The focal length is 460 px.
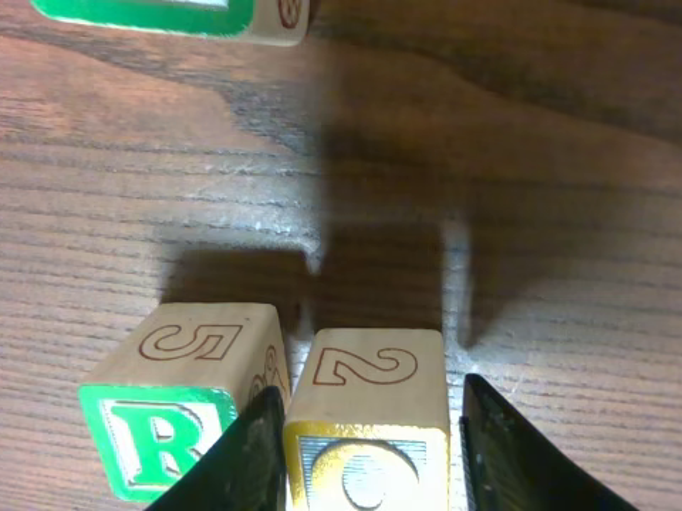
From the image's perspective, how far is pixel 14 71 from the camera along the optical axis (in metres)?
0.095

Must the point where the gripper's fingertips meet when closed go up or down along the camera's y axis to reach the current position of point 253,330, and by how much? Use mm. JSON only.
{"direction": "up", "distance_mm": 19}

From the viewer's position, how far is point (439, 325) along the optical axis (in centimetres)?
10.3

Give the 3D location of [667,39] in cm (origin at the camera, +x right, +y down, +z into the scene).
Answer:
(5.5, -3.7, 7.5)

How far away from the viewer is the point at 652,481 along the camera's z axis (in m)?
0.111

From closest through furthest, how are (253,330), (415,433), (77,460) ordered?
1. (415,433)
2. (253,330)
3. (77,460)

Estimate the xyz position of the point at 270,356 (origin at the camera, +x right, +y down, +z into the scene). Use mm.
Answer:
(-15, 22, 100)

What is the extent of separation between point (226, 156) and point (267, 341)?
3.9cm

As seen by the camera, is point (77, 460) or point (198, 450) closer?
point (198, 450)

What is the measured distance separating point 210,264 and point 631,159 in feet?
0.290

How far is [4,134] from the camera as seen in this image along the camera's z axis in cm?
10.0

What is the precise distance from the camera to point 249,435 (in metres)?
0.074

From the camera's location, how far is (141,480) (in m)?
0.091

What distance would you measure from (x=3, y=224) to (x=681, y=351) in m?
0.155

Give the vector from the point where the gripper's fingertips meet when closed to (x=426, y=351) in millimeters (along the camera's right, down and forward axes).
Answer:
(14, -14, 1)

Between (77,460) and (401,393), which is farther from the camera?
(77,460)

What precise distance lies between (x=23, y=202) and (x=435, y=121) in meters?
0.092

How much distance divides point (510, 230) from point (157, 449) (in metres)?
0.080

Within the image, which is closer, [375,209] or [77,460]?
[375,209]

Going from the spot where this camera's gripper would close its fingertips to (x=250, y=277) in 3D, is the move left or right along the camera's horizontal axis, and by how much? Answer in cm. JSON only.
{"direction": "left", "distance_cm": 2.4}

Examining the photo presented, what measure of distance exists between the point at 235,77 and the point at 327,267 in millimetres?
42

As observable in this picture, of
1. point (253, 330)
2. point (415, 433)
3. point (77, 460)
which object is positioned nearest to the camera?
point (415, 433)

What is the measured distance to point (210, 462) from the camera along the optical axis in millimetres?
66

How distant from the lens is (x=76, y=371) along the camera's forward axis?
0.124m

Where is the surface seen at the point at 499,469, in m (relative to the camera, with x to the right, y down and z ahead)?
(0.022, 0.029, 0.062)

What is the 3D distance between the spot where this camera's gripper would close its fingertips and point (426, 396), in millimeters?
19

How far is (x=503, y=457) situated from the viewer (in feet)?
0.206
